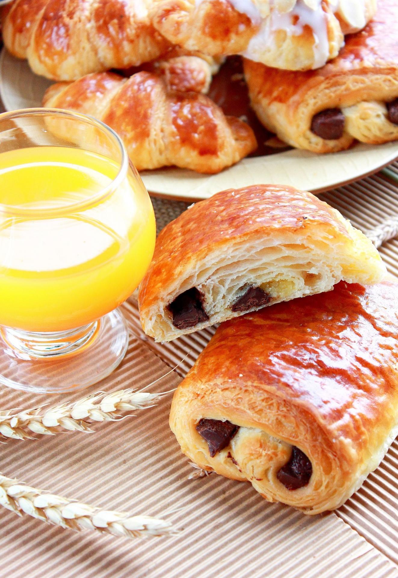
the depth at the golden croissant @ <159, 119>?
18.4 inches.
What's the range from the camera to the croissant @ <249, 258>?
14.1 inches.
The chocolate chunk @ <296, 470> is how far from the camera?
13.2 inches.
